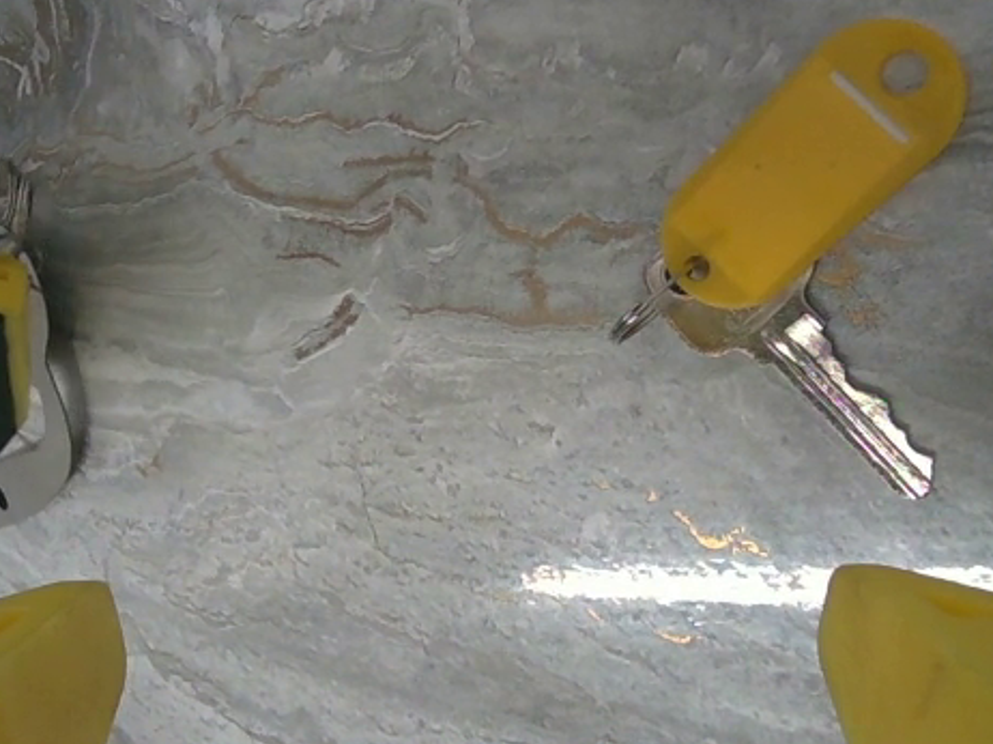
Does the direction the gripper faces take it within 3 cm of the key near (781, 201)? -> No
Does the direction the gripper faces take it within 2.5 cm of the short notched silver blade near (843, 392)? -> No
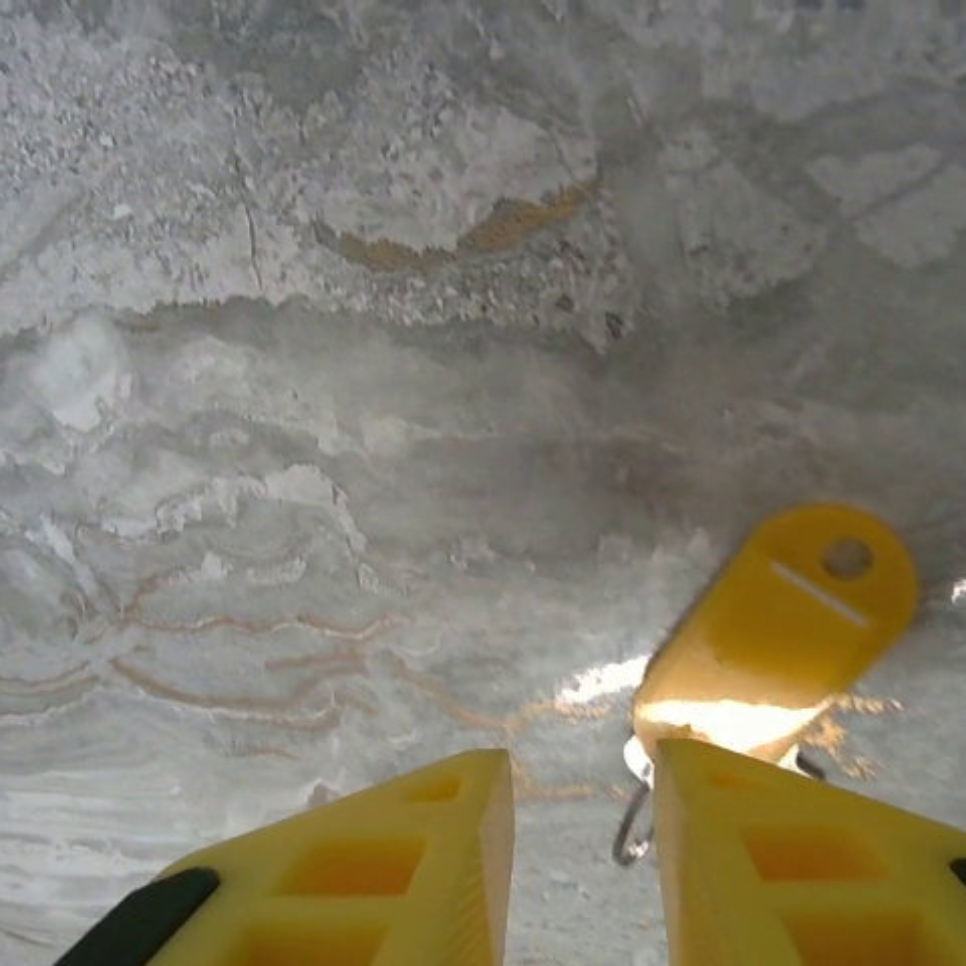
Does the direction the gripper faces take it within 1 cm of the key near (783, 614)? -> No
